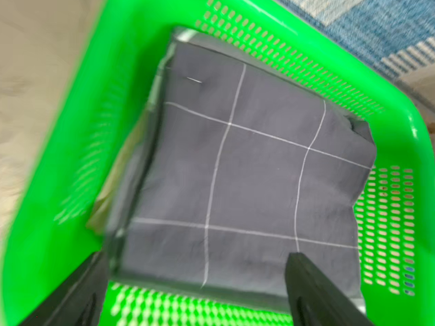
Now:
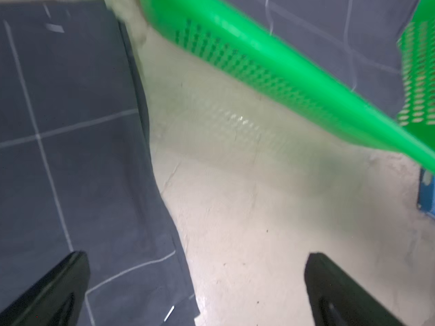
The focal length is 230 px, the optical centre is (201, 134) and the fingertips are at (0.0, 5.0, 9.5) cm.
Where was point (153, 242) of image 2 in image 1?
out of view
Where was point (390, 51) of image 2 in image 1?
[342, 229]
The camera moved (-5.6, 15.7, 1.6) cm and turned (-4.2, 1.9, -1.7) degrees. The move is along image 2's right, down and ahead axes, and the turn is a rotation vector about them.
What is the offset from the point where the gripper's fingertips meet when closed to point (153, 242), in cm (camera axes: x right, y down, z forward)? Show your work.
Same point in image 1: out of view, so can't triangulate
Depth by eye ≈ 17.1 cm
Right of the camera ≈ -3.5 cm
Down from the camera ≈ 7.5 cm
From the fingertips = (right, down, depth) − fingertips = (-3.5, 7.5, 17.1) − (0.0, 5.0, 9.5) = (-3.5, 2.5, 7.6) cm
Would closing now pinch that exact spot? no
